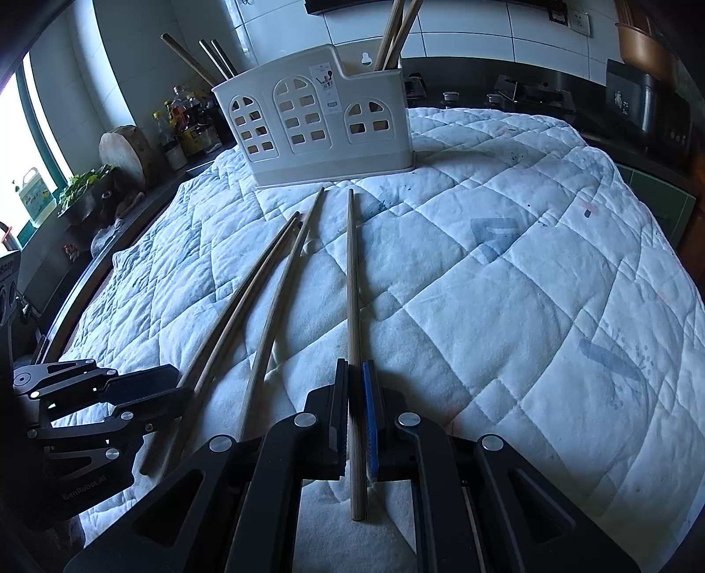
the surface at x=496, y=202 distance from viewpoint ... 19 centimetres.
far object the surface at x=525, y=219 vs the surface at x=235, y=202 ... The surface at x=235, y=202.
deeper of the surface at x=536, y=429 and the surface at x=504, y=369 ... The surface at x=504, y=369.
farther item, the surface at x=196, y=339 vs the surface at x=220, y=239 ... The surface at x=220, y=239.
